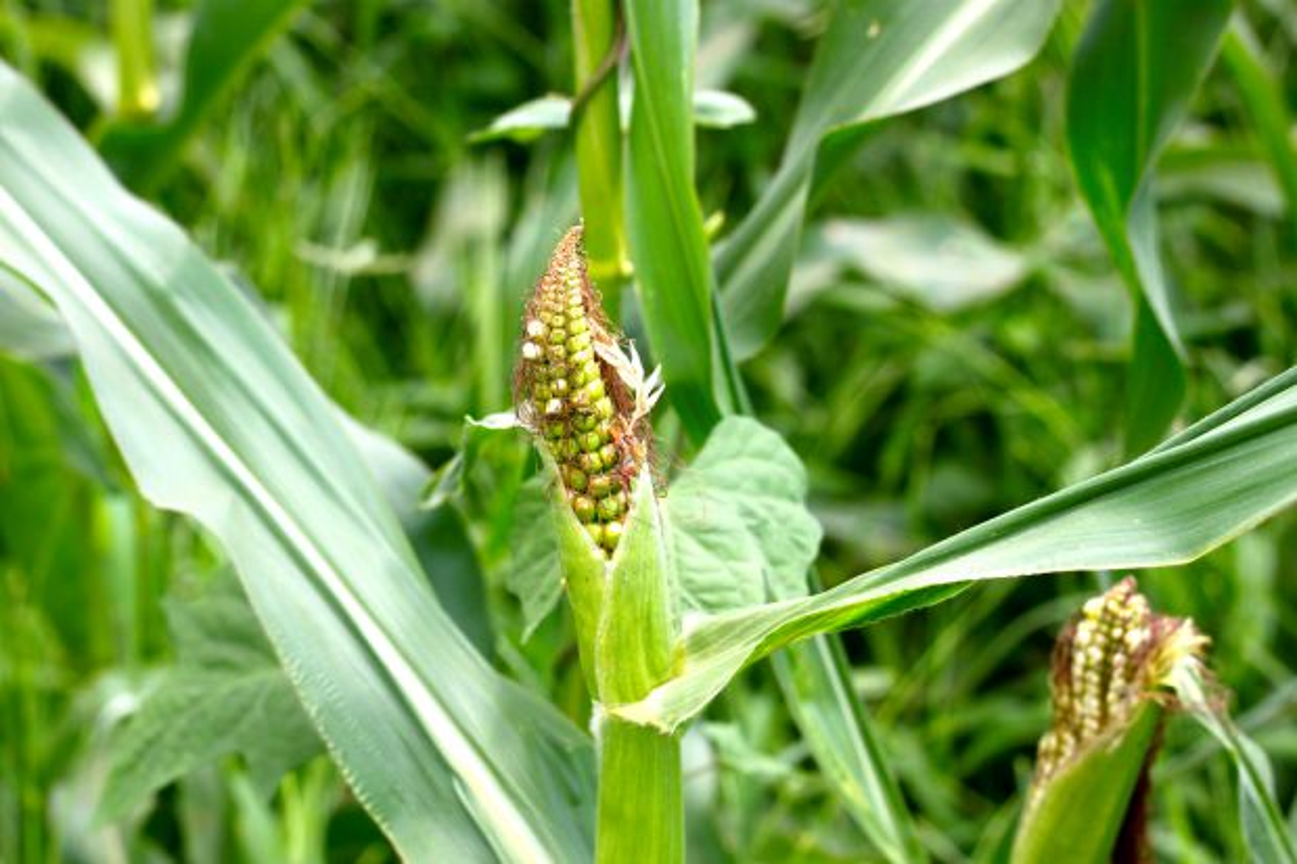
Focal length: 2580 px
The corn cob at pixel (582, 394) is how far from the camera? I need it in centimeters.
83.3
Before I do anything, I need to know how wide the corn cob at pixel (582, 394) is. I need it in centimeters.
4.6
